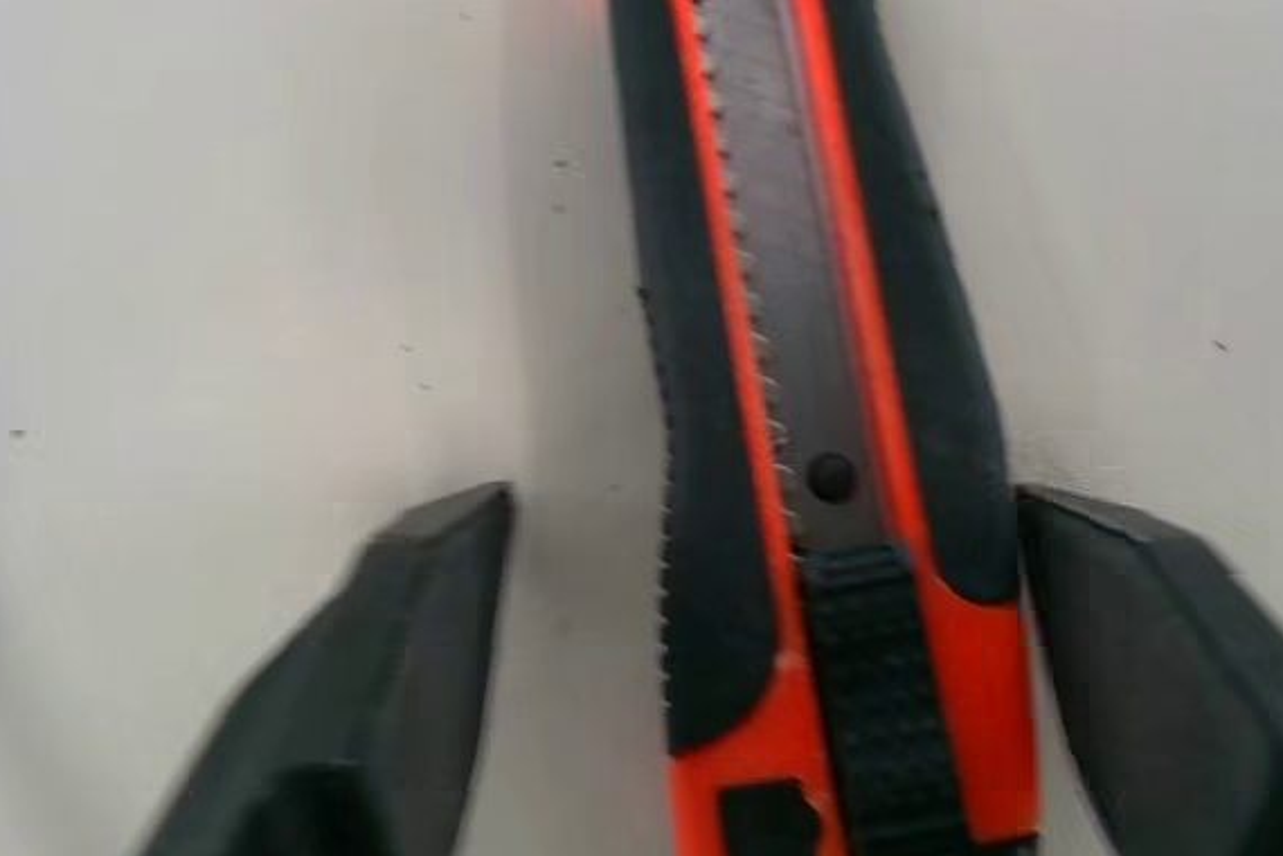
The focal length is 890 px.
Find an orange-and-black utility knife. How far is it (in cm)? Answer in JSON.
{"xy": [851, 712], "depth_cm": 8.3}
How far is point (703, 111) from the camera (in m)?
0.094
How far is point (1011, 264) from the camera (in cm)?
11.0
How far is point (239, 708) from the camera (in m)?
0.066
